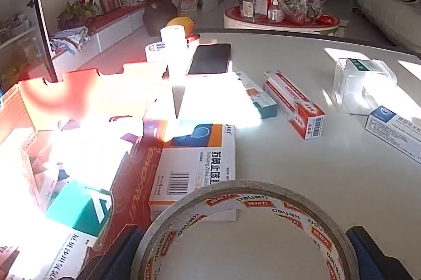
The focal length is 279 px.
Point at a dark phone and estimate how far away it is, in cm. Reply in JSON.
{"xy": [208, 58], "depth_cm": 51.6}
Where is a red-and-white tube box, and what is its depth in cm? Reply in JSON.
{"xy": [293, 103], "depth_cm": 34.7}
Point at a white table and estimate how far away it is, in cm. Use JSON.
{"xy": [338, 200], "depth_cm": 26.6}
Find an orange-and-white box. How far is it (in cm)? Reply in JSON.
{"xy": [198, 164], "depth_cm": 26.5}
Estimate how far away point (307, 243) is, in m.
0.230
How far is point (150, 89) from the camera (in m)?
0.323
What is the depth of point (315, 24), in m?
1.499
